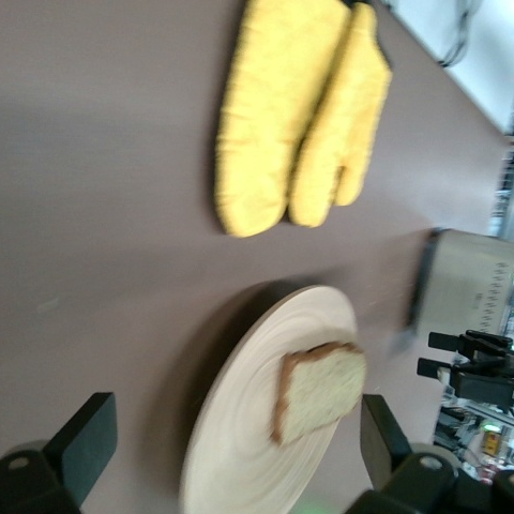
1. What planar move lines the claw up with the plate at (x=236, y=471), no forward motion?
Left 0.8in, then down 7.4in
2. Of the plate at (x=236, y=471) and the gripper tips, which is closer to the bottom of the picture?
The plate at (x=236, y=471)
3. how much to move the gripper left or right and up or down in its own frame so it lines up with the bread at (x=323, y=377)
Right 3.3in, then down 4.4in
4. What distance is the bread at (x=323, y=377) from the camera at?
Approximately 20.3in
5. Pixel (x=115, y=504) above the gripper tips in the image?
No
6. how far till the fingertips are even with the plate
Approximately 10.4in
